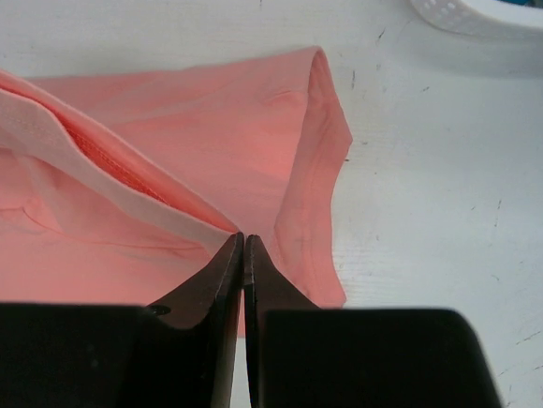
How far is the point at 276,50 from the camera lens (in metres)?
0.31

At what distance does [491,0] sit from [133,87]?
10.55 inches

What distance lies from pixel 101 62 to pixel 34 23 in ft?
0.22

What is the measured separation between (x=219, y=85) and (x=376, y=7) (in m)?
0.15

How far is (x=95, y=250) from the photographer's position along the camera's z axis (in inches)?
12.51

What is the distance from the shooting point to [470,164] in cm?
32.4

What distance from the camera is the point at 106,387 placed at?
3.0cm

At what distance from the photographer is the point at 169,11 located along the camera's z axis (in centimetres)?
30.7

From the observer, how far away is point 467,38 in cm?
31.6

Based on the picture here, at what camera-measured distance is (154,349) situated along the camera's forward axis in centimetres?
3.3

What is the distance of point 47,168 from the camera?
1.003 ft

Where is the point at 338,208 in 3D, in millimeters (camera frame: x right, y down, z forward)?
(58, 4, 324)

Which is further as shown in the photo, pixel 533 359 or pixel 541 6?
pixel 533 359

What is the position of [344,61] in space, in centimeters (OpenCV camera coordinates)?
(6.2, -12.2, 31.4)

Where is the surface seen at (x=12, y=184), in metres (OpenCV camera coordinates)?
(-0.223, -0.017, 0.306)

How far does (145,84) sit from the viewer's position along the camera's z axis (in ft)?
1.01

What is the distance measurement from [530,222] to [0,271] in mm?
475

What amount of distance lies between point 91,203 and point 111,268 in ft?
0.20

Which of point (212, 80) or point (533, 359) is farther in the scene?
point (533, 359)

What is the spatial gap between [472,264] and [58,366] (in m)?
0.36
